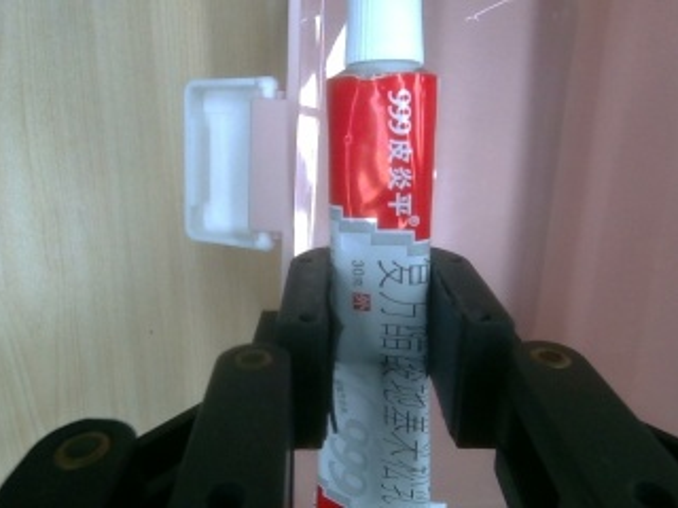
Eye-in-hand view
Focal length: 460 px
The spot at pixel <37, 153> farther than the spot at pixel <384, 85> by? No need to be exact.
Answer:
Roughly 14 cm farther from the camera.
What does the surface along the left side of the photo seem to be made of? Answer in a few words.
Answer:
Light wood or wood-look laminate
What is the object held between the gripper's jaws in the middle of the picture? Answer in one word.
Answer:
Tube
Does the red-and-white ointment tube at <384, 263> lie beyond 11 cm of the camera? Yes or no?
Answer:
no
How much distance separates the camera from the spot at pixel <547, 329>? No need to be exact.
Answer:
26 cm from the camera.
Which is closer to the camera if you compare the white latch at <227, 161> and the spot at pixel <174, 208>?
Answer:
The white latch at <227, 161> is nearer.
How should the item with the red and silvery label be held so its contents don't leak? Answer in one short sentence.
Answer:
Grip it gently without squeezing hard, and keep the cap closed.
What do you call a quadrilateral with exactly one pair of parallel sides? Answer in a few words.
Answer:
A trapezoid (or trapezium)
